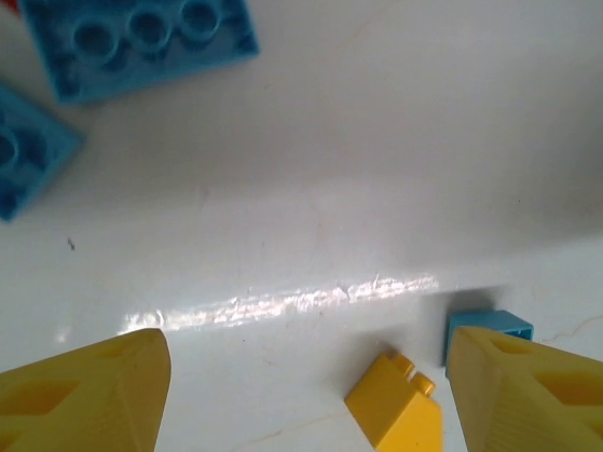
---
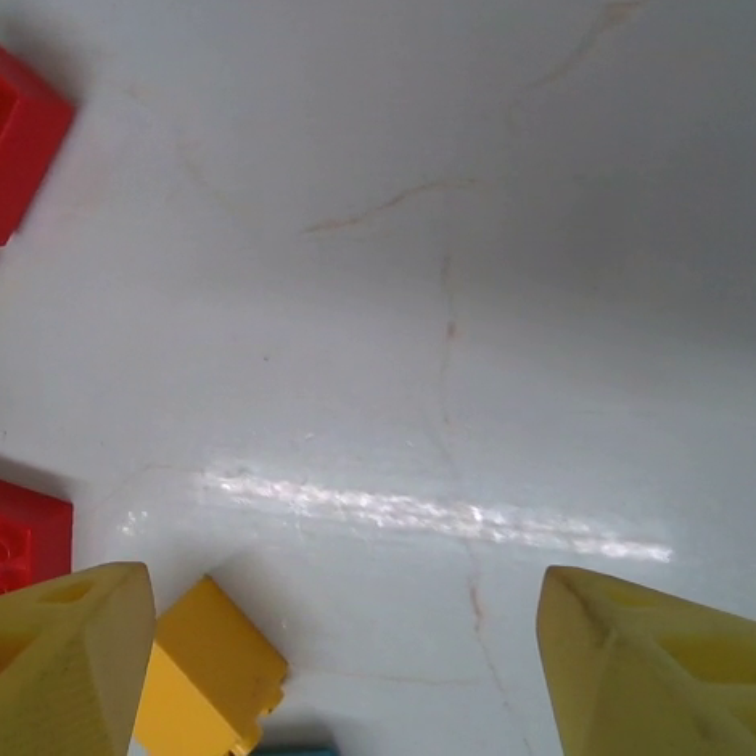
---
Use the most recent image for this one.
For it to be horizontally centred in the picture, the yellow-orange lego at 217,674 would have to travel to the right.
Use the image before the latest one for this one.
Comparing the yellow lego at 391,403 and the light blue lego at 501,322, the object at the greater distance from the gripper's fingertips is the light blue lego.
